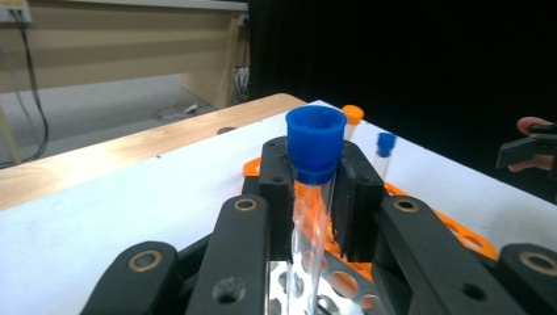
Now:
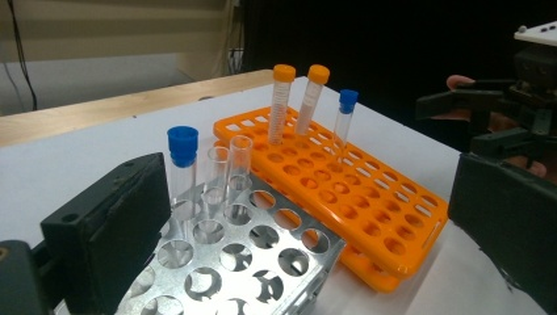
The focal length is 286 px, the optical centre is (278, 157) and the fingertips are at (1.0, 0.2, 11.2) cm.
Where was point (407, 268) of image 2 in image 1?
out of view
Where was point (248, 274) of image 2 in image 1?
out of view
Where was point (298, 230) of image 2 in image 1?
[357, 297]
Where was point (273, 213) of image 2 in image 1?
[328, 277]
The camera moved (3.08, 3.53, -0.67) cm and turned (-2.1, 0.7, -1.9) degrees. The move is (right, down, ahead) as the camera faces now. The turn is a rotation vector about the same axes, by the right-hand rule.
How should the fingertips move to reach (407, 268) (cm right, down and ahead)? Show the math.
Match in image 1: out of view, so can't triangulate
Depth ≈ 21.1 cm
Right of the camera = (x - centre x) · depth / focal length = (407 - 278) · 21.1 / 286 = 9.5 cm
Down from the camera = (y - centre y) · depth / focal length = (268 - 157) · 21.1 / 286 = 8.2 cm
Offset = (right, down, depth) - fingertips = (9.5, 8.2, 21.1) - (1.0, 0.2, 11.2) = (8.5, 8.0, 9.9) cm
Would the fingertips close on that exact spot? no
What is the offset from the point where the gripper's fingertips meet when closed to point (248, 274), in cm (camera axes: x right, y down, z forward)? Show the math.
Match in image 1: out of view, so can't triangulate
Depth ≈ 15.4 cm
Right of the camera = (x - centre x) · depth / focal length = (248 - 278) · 15.4 / 286 = -1.6 cm
Down from the camera = (y - centre y) · depth / focal length = (274 - 157) · 15.4 / 286 = 6.3 cm
Offset = (right, down, depth) - fingertips = (-1.6, 6.3, 15.4) - (1.0, 0.2, 11.2) = (-2.6, 6.1, 4.2) cm
Would the fingertips close on that exact spot? no
